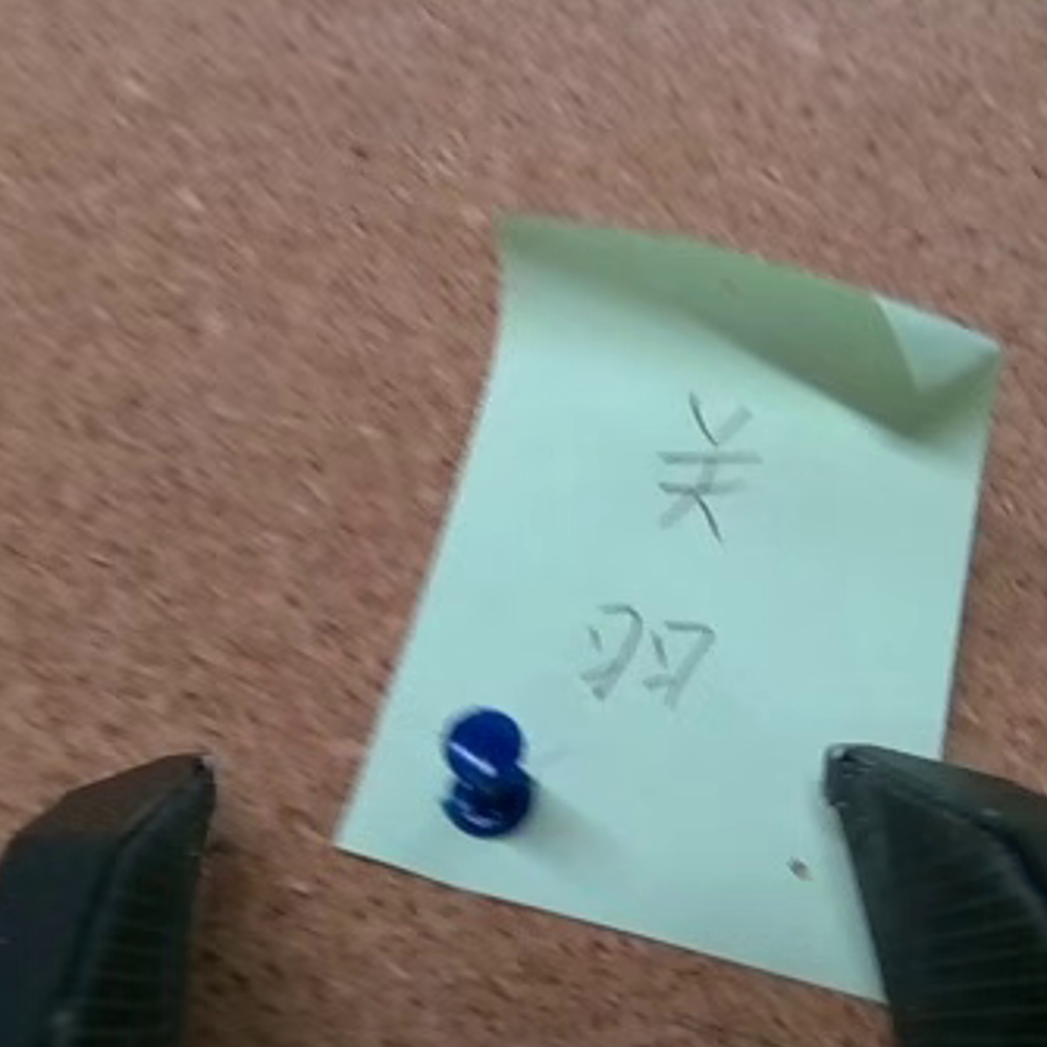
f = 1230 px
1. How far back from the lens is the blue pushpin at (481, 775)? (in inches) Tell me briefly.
The z-distance from the camera to the blue pushpin at (481, 775) is 4.1 inches.
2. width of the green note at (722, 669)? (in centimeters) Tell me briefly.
A grasp on the green note at (722, 669) requires a jaw opening of about 5.3 centimeters.
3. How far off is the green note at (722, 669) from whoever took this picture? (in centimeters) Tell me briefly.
Along the camera's viewing axis, the green note at (722, 669) is 12.0 centimeters out.
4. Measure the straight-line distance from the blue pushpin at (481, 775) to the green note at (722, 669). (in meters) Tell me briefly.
From the blue pushpin at (481, 775) to the green note at (722, 669) it is 0.031 meters.
